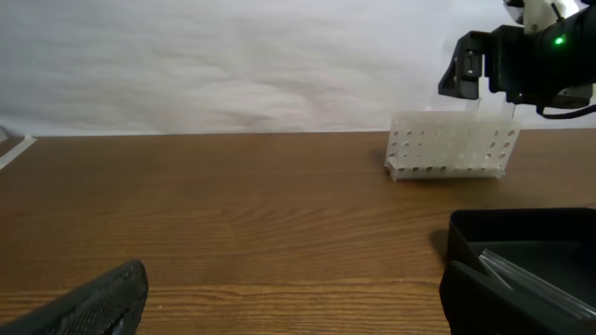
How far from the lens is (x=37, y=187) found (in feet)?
1.510

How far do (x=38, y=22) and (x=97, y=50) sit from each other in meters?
0.098

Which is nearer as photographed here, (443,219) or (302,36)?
(443,219)

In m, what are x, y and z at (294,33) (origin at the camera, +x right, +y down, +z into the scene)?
(0.004, -0.243, 0.540)

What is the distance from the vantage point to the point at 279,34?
540mm

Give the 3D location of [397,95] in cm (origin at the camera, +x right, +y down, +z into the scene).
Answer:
(21.0, -14.7, 60.4)

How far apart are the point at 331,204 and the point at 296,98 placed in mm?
267

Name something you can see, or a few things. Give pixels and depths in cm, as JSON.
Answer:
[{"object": "plain white wall", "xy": [233, 56], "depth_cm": 55.6}]

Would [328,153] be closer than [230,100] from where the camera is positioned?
Yes

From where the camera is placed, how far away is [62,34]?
53.2cm

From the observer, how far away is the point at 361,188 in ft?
1.484

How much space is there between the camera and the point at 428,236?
0.362 metres

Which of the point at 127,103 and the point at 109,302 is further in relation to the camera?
the point at 127,103

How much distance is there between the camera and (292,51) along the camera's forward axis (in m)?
0.556

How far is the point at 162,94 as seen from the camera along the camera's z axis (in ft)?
1.930

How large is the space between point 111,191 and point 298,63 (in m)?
0.384

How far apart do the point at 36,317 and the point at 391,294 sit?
0.291 meters

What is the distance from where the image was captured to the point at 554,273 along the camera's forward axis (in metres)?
0.311
